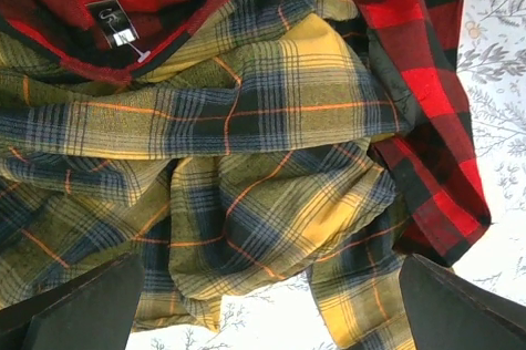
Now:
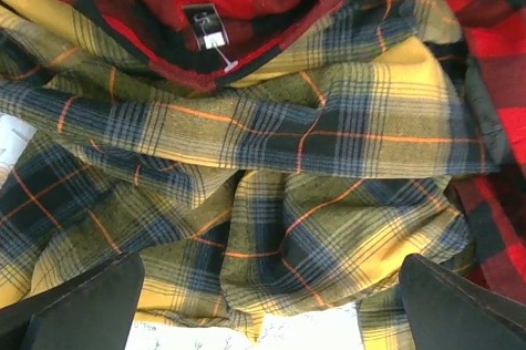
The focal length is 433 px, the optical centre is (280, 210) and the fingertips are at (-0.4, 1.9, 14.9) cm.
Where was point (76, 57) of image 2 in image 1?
out of view
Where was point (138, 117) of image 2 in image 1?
[58, 118]
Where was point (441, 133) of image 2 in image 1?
[353, 98]
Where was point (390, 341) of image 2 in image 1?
[345, 307]
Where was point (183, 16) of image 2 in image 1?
[88, 14]
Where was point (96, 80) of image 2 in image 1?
[9, 90]
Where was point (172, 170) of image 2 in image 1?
[102, 169]
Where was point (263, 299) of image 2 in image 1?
[214, 281]
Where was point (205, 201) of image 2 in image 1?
[142, 196]
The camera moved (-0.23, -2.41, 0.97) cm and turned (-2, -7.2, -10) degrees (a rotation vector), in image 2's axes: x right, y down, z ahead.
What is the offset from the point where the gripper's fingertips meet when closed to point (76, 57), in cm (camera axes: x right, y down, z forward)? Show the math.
Same point in image 1: out of view, so can't triangulate
Depth by eye: about 23.1 cm
Right of the camera: about -11.0 cm
Down from the camera: about -8.3 cm
Offset = (right, down, depth) - fingertips = (-11.0, -8.3, 23.1) - (-0.4, 1.9, 14.9) = (-10.6, -10.2, 8.2) cm
Between the fingers? no
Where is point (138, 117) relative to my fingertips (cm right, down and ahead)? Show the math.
Same point in image 1: (58, 118)
Lens distortion: small
Corrected for the turn = (58, 118) rotated by (2, 7.2, 10) degrees = (140, 76)
Parallax in y = 76 - 117 = -41 px
Pixels from centre = 76 - 210 = -134 px
Depth = (focal length * move down - pixels from centre * move ahead) / parallax = (433 * (-2.41) - (-134) * 0.97) / (-41) = (-1043.53 - (-129.98)) / (-41) = -913.55 / (-41) = 22.3 cm
Right of the camera = (x - centre x) * depth / focal length = (138 - 280) * 22.3 / 433 = -7.3 cm
Down from the camera = (y - centre y) * depth / focal length = (117 - 210) * 22.3 / 433 = -4.8 cm
Offset = (right, down, depth) - fingertips = (-7.3, -4.8, 22.3) - (-0.4, 1.9, 14.9) = (-6.9, -6.7, 7.4) cm
Between the fingers? no
